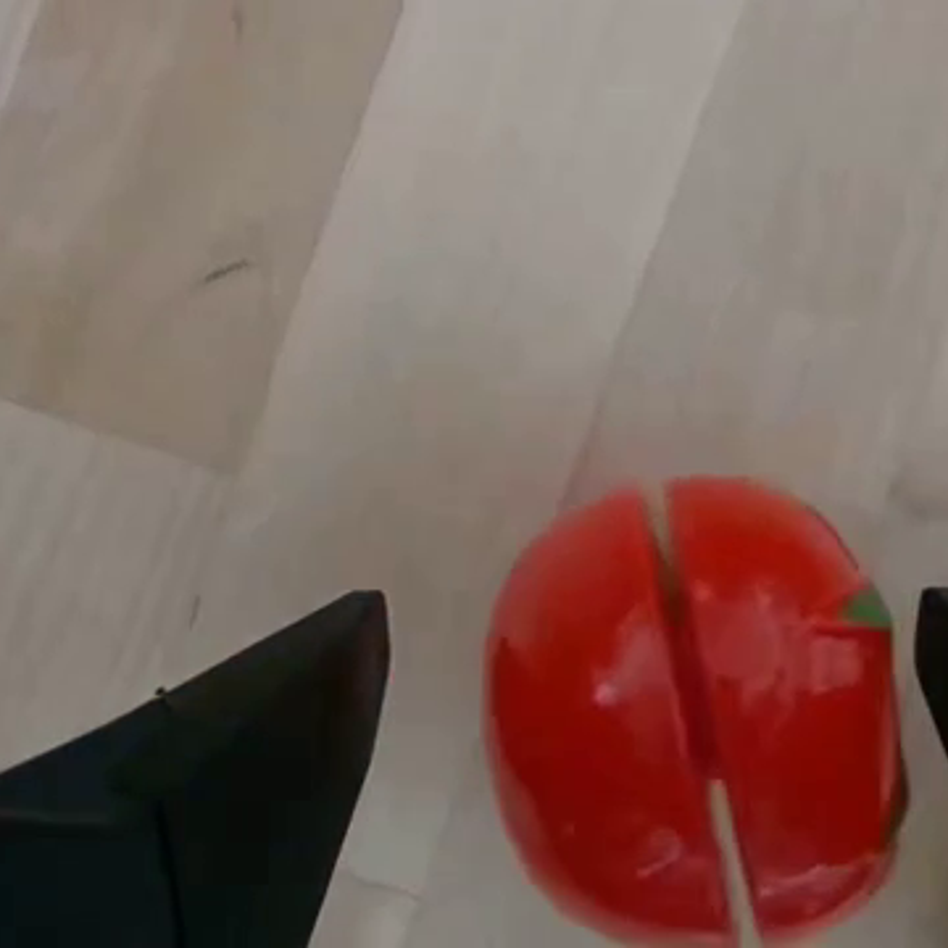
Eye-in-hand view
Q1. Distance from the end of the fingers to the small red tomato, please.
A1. 2.6 cm.

